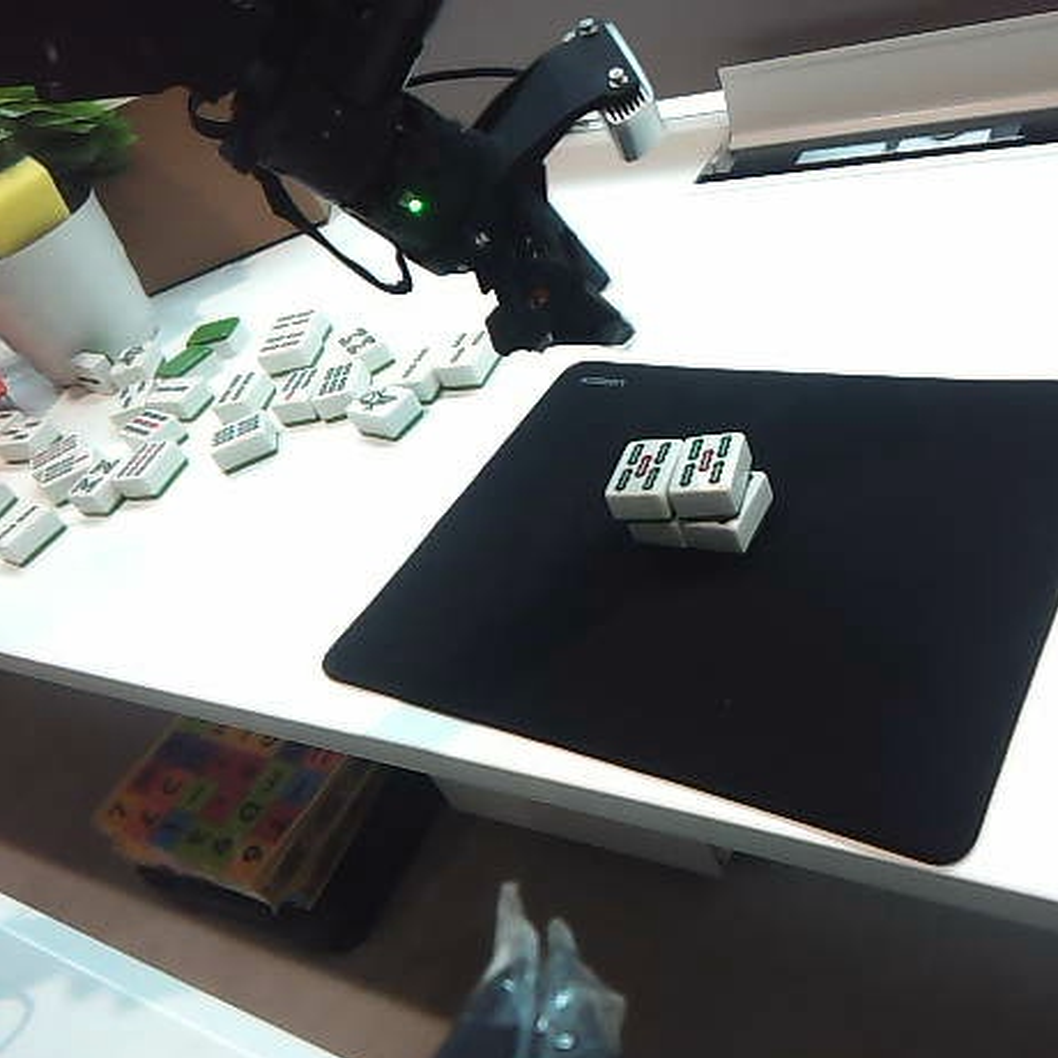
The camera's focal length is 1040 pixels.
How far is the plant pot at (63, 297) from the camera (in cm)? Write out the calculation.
Real size ≈ 12.9 cm
Edges: (1, 334), (128, 260)
Apparent size = √((128 - 1)² + (334 - 260)²) = 147 px
Depth = focal length × real size / apparent size = 1040 × 12.9 / 147 = 91.3 cm
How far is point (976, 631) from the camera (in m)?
0.458
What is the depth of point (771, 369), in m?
0.656
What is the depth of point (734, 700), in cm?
47.4
